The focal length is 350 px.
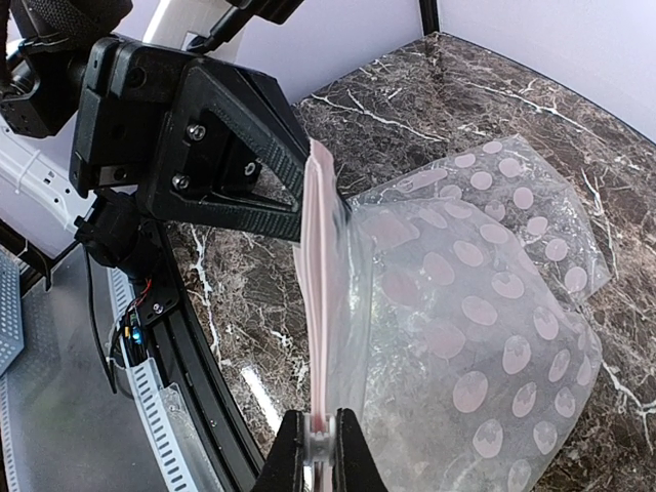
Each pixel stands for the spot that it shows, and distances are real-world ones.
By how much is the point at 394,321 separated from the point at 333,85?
0.501 m

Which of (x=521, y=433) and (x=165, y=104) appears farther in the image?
(x=521, y=433)

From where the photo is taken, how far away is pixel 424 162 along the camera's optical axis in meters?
0.462

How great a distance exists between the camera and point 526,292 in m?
0.281

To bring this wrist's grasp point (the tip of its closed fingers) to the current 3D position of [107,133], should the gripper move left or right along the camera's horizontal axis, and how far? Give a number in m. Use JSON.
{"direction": "left", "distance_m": 0.078}

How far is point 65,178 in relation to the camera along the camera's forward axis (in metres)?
0.347

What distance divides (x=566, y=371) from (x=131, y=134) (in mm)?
365

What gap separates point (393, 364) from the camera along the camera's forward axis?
28.5cm

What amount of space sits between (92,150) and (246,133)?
59 mm

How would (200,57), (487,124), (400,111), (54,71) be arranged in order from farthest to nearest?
1. (400,111)
2. (487,124)
3. (54,71)
4. (200,57)

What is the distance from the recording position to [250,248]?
0.460 m

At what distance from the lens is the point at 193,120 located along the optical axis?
117mm

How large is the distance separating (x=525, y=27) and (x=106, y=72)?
70.0 cm

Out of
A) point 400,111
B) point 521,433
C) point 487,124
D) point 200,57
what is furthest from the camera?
point 400,111

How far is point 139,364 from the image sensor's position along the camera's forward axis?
0.404 metres

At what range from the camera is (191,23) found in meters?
0.122

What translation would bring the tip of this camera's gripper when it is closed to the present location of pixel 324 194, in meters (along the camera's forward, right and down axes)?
(0.006, 0.001, -0.067)

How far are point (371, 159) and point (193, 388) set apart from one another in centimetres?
38.7

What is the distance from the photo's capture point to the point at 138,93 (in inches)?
4.04

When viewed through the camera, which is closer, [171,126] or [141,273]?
[171,126]

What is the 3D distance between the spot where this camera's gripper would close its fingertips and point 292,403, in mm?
266

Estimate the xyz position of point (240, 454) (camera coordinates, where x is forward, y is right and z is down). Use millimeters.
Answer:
(316, -81, 216)

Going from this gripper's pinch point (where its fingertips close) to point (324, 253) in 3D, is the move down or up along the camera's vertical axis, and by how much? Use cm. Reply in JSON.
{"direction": "up", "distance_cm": 5.0}

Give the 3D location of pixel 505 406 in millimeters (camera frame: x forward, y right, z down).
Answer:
(243, 156, 133)

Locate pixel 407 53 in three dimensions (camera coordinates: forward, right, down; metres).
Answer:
(0.636, 0.184, -0.399)

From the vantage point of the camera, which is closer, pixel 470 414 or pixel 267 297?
pixel 470 414

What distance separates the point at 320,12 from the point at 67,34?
0.574 metres
